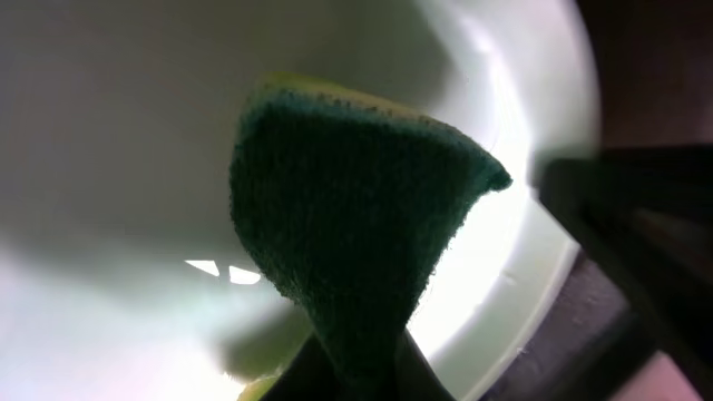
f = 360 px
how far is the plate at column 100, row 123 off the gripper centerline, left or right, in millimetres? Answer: Left 50 mm.
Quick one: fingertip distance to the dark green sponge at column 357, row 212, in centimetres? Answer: 4.4 cm.
